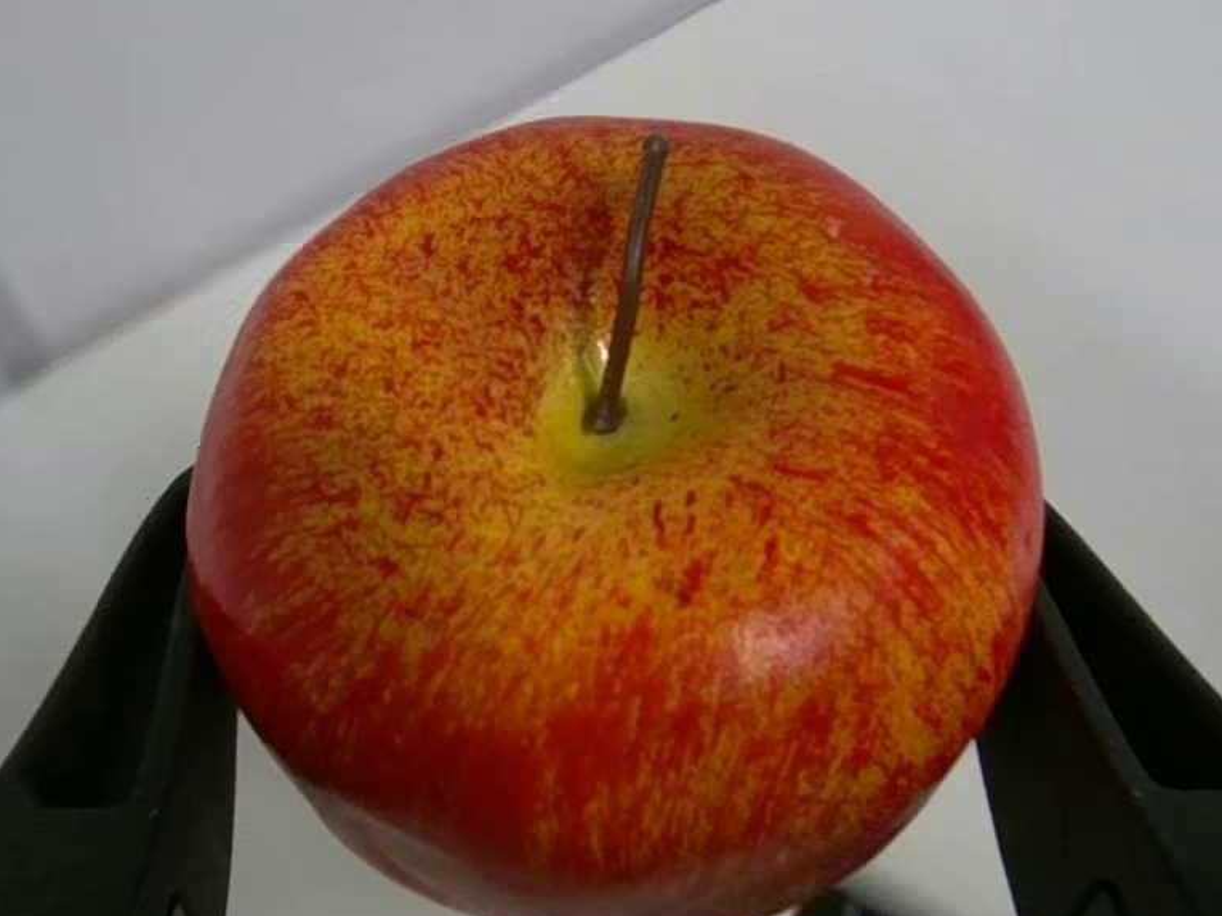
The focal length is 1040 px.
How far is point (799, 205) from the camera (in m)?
0.088
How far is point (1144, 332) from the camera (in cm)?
29.5
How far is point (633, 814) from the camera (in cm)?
6.9
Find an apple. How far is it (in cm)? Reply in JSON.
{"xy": [617, 650], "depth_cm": 6.8}
